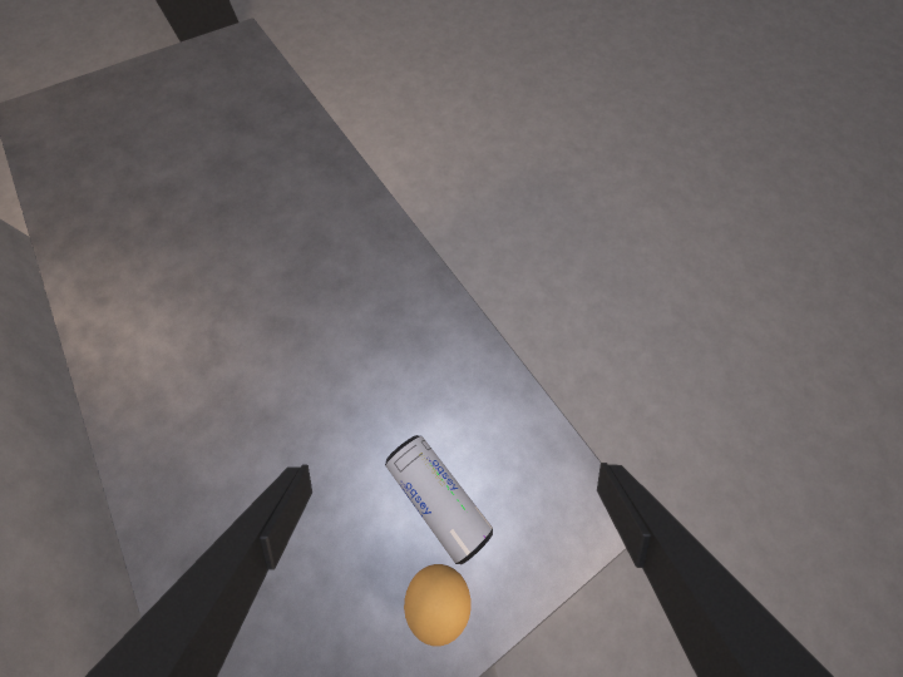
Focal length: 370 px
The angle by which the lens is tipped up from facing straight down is 23 deg.
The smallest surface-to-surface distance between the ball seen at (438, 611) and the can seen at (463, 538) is 0.2 inches.
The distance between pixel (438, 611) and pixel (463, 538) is 2.5 inches.
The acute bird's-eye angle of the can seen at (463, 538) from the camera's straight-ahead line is 41 deg.
